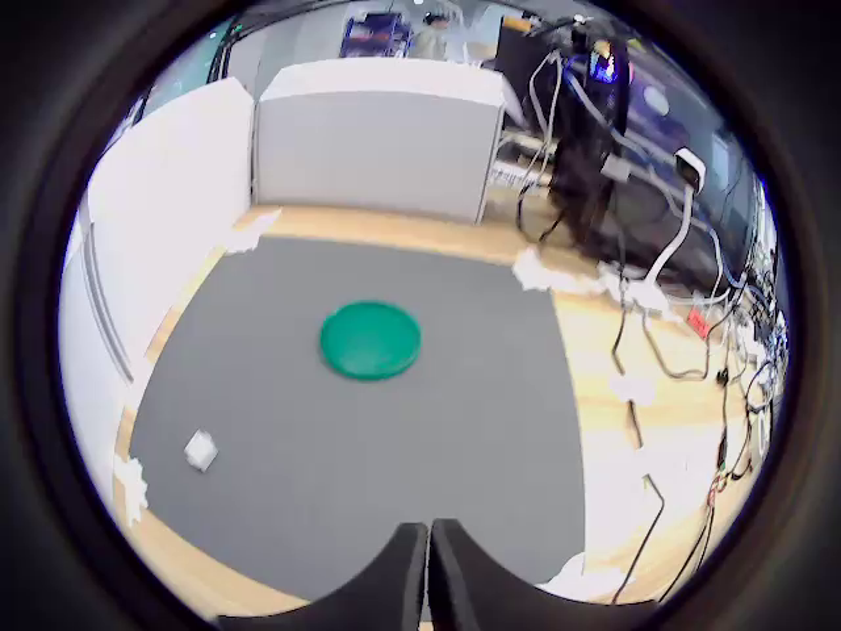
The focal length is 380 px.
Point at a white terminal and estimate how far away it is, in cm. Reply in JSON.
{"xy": [200, 450], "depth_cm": 19.7}
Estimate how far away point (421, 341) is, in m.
0.314
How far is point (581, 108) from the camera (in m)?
0.401
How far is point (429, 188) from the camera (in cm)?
47.0
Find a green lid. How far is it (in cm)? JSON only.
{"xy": [372, 342], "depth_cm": 31.2}
